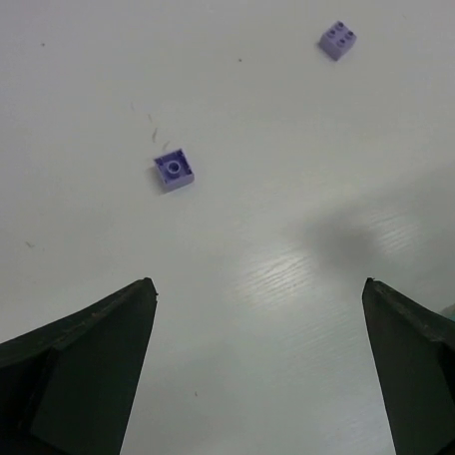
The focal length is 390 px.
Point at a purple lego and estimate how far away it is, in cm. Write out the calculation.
Location: (336, 42)
Edges: (326, 52), (348, 30)
Apparent span = √((348 - 326)² + (52 - 30)²) = 31 px
Real span ≈ 3.6 cm
Depth = focal length · real span / apparent span = 390 · 3.6 / 31 = 45.3 cm
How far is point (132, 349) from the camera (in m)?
0.12
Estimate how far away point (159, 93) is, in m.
0.43
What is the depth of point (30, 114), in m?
0.41
